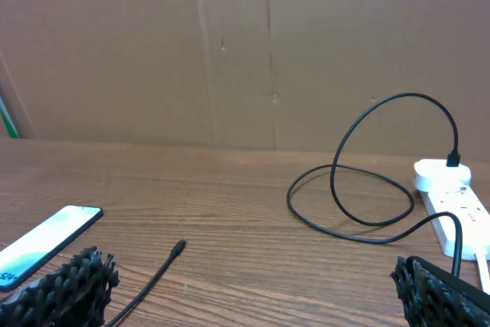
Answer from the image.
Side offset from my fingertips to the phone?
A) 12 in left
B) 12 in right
A
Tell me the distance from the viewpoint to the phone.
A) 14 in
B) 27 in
A
